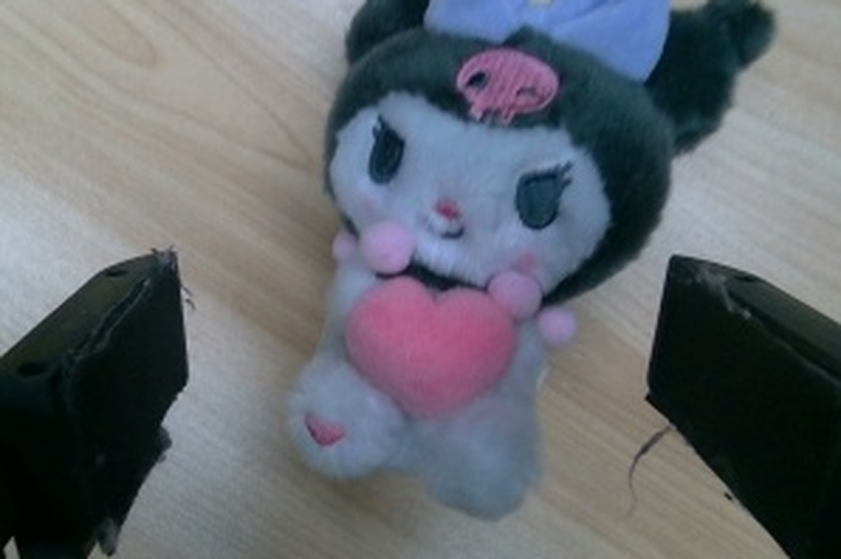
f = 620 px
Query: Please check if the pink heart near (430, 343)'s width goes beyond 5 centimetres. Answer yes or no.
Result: No.
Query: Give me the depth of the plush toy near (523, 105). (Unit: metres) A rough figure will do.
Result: 0.11
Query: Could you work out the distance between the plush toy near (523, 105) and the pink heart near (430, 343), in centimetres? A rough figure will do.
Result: 5
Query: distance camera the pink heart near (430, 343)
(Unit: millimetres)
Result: 111
